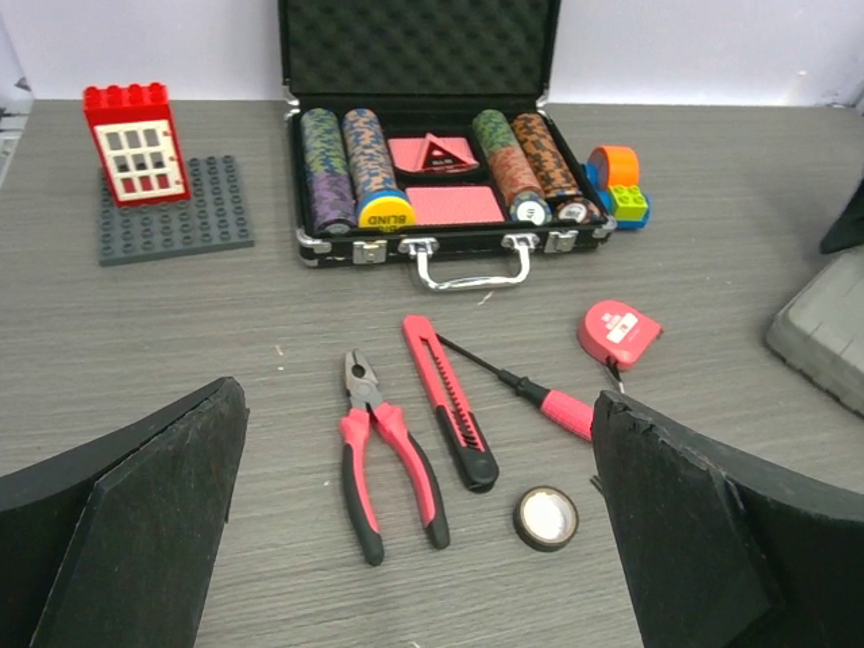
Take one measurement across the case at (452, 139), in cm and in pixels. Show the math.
True size ~ 29.6 cm
Edge pixels: (291, 150), (559, 133)
Size in pixels = sqrt((559 - 291)**2 + (150 - 133)**2) = 269 px
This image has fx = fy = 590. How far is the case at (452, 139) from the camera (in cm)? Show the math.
Depth = focal length * true size / size in pixels = 590 * 29.6 / 269 = 64.9 cm
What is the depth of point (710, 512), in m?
0.084
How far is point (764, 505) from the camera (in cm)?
7.2
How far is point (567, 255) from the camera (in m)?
0.575
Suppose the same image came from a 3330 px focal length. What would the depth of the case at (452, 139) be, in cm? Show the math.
Depth = focal length * true size / size in pixels = 3330 * 29.6 / 269 = 366.4 cm
